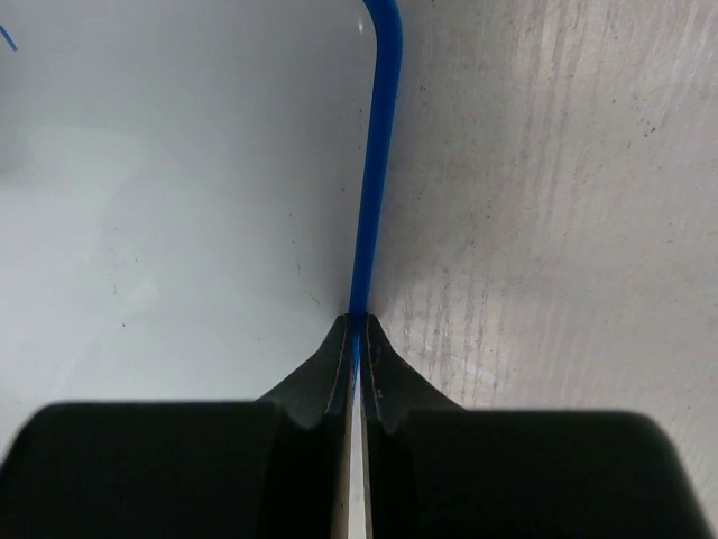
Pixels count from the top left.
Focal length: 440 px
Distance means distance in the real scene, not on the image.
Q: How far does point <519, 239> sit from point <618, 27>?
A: Roughly 5.5 centimetres
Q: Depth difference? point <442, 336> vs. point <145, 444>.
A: Roughly 11.9 centimetres
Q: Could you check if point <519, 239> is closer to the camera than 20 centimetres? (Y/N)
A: Y
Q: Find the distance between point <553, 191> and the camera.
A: Roughly 11.6 centimetres
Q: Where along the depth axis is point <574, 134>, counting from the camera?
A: Roughly 10.7 centimetres
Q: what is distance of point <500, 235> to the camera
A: Roughly 12.6 centimetres
